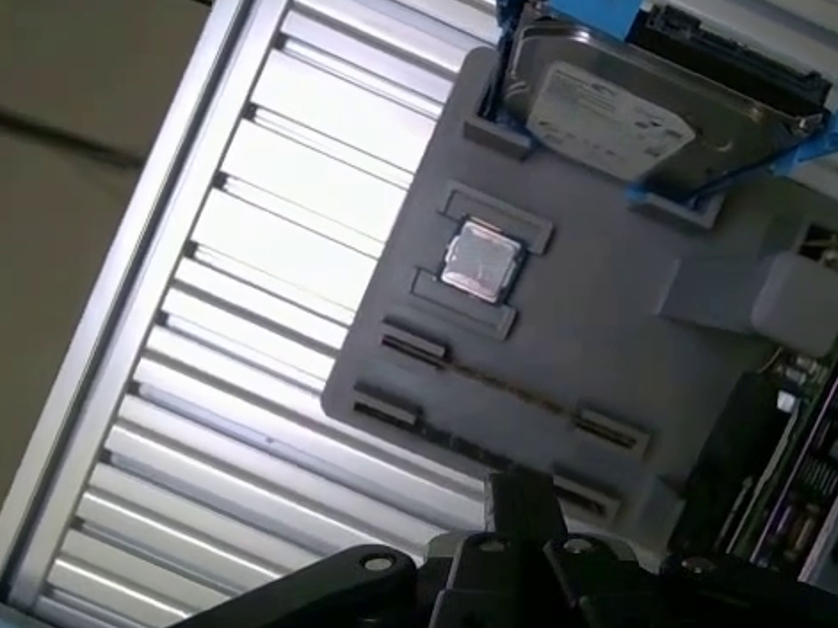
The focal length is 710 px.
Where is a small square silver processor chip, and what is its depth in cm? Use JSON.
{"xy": [481, 260], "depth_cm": 34.8}
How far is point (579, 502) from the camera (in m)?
0.354
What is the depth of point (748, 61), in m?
0.211
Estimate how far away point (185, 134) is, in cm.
35.9
